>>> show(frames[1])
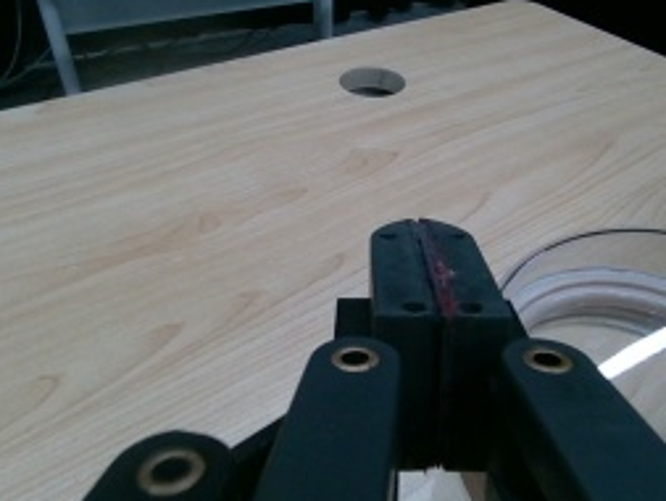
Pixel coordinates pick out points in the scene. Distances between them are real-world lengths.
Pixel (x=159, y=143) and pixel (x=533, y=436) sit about 33.3 centimetres from each other.
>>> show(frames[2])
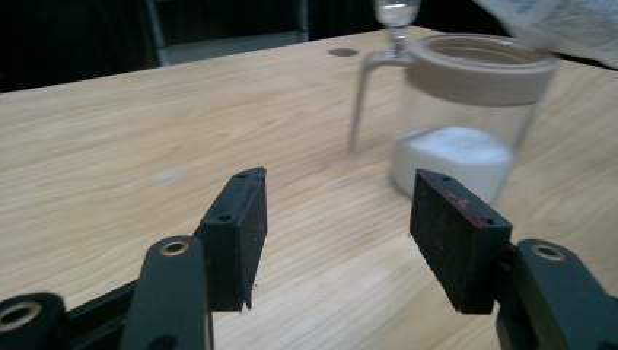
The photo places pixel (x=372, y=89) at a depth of 37.8 centimetres.
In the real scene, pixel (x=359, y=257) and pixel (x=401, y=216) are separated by 4.5 centimetres, point to point.
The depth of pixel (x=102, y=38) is 129.7 centimetres.
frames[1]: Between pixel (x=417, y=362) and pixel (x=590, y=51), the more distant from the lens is pixel (x=590, y=51).
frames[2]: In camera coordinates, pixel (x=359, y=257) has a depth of 17.8 centimetres.
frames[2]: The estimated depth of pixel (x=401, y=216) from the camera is 20.4 centimetres.
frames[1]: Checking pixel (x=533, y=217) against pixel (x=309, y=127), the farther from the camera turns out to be pixel (x=309, y=127).
